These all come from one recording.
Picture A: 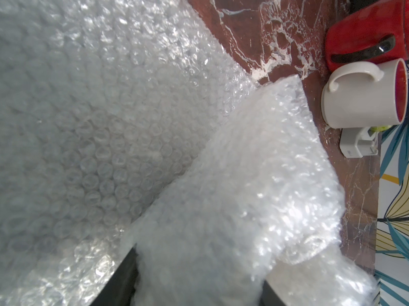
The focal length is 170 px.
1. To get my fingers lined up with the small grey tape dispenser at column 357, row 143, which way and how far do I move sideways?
From here, 32.2 cm right.
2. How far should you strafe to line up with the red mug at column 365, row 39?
25.5 cm right or so.
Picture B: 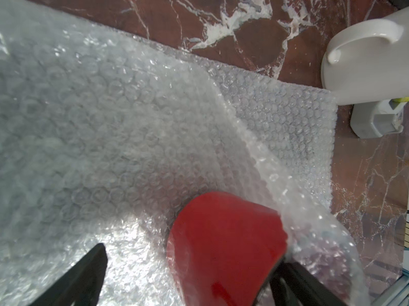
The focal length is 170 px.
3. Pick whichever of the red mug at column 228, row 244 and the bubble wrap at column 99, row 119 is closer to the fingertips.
The red mug — that one's closer.
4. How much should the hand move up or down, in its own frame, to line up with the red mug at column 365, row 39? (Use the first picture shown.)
Go 11.2 cm up.
